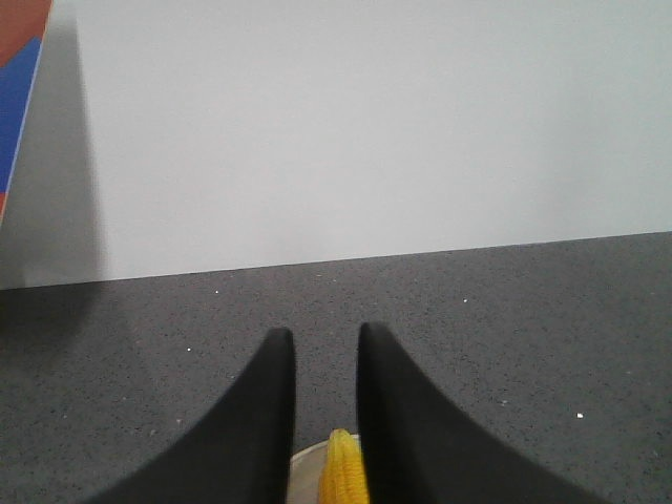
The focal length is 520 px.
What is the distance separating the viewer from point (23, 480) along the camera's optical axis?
401 millimetres

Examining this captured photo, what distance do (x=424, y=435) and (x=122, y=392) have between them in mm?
474

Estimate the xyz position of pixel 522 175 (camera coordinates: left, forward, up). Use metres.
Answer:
(-0.248, 0.649, 0.064)

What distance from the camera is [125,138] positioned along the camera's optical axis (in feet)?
1.971

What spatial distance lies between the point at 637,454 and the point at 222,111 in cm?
50.1

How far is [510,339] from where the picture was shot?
51.6 cm

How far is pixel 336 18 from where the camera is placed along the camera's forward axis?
0.560 meters

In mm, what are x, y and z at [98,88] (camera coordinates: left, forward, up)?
(243, 575, 152)

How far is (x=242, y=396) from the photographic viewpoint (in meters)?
0.082

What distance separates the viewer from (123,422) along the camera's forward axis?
0.449 m

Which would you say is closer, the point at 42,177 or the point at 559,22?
the point at 559,22

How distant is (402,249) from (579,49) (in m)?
0.305

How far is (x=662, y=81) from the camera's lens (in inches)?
23.93

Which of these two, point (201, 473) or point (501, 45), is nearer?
point (201, 473)

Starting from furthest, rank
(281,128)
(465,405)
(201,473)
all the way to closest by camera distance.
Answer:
(281,128) > (465,405) > (201,473)

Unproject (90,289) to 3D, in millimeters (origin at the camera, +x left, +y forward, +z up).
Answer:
(288, 658, -77)

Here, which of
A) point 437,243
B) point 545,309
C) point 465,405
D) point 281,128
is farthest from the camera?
point 437,243

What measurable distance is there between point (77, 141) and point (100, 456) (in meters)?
0.348

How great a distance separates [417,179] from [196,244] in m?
0.288

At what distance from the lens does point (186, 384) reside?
488 mm

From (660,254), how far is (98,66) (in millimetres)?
687

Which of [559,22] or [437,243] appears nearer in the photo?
[559,22]

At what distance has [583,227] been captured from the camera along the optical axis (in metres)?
0.683
